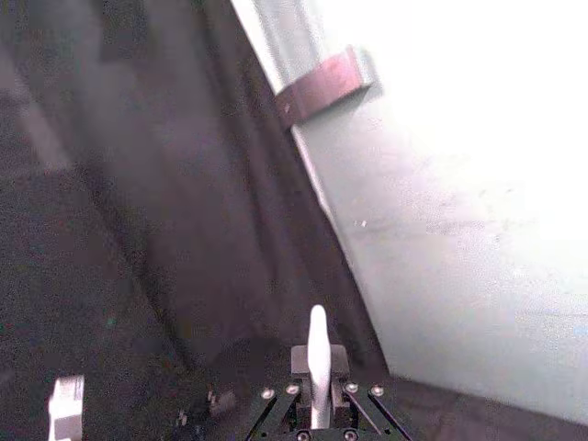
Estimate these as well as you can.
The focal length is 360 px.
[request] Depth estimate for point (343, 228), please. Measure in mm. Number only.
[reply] 983
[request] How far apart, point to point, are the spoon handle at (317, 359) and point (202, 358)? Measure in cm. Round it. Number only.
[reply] 86
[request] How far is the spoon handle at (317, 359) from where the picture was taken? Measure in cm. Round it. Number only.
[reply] 14
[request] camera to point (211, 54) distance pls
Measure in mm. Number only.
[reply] 895
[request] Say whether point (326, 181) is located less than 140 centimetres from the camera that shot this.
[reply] yep
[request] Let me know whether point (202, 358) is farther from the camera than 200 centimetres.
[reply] nope
